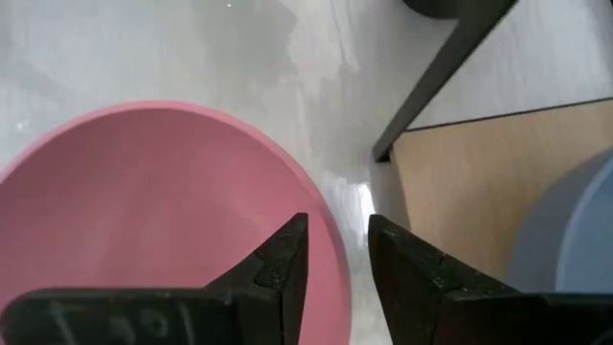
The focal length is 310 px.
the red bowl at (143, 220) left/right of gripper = left
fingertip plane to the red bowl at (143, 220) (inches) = 3
